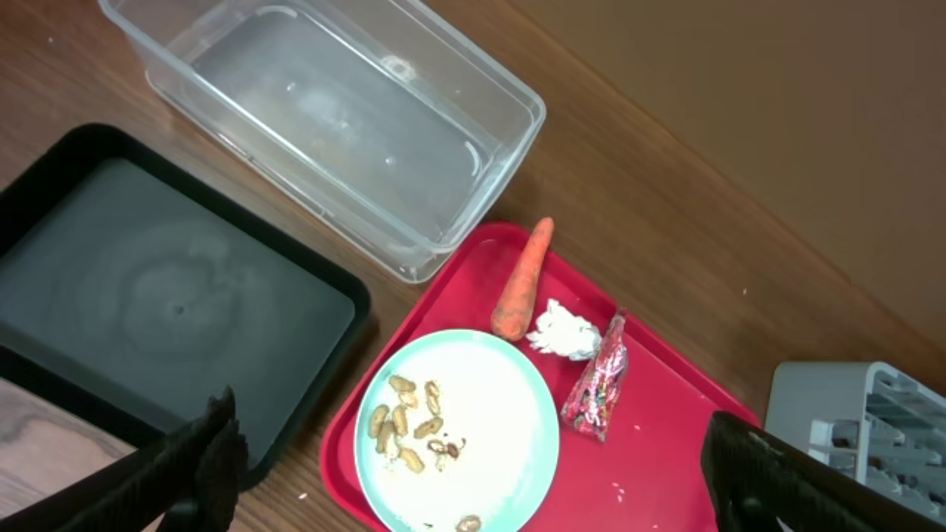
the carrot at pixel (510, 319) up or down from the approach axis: down
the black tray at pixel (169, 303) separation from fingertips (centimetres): 38.6
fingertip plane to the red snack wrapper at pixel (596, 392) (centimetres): 30.8
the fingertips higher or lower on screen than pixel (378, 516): higher
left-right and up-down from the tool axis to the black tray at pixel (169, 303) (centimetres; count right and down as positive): -25.0, 12.6
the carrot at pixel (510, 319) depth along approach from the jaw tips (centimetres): 31.2
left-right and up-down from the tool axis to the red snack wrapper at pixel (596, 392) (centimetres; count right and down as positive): 12.3, 25.3
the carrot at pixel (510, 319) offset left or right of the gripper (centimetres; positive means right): 3.4
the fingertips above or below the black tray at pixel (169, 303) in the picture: below
